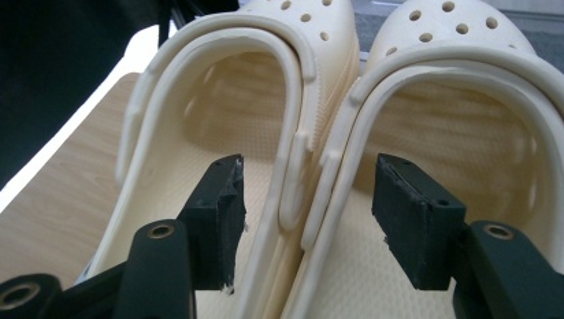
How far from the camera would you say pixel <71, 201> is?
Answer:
around 41.3 centimeters
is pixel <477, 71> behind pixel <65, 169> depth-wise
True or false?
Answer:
false
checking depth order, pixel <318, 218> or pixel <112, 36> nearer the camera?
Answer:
pixel <318, 218>
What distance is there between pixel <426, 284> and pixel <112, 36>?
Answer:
around 148.8 centimeters
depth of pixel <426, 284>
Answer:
around 7.6 centimeters
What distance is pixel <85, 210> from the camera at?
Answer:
around 40.3 centimeters
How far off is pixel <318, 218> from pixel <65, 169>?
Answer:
around 46.1 centimeters
